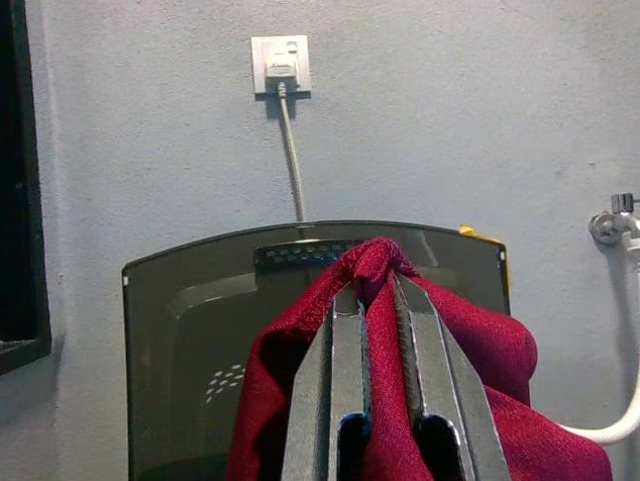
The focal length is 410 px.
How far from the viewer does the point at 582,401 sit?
0.638 m

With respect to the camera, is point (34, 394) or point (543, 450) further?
point (34, 394)

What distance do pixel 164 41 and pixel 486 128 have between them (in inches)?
20.01

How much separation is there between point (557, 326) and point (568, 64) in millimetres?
433

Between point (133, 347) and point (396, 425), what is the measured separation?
418 millimetres

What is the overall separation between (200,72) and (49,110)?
8.43 inches

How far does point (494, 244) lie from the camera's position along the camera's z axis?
505 mm

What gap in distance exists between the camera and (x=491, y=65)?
0.649 metres

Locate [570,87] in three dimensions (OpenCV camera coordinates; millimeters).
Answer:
(417, -255, 666)

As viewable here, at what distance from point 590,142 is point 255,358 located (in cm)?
75.5

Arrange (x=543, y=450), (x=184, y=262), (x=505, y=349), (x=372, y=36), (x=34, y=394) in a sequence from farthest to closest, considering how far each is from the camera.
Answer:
1. (x=372, y=36)
2. (x=34, y=394)
3. (x=184, y=262)
4. (x=505, y=349)
5. (x=543, y=450)

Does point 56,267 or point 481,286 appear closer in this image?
point 481,286

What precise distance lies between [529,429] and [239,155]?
56.1 cm

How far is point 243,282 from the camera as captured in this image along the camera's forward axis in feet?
1.477

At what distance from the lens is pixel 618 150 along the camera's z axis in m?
0.673

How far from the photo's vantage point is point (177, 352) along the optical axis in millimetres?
435

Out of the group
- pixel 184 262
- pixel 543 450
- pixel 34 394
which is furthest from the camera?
pixel 34 394

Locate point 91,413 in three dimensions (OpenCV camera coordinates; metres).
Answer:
(-0.317, 0.240, 0.564)

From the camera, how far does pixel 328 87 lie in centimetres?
61.3

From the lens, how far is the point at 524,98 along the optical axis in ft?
2.146

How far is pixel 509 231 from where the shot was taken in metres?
0.643

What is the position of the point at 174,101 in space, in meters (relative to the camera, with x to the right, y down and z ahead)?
(-0.212, -0.202, 0.591)
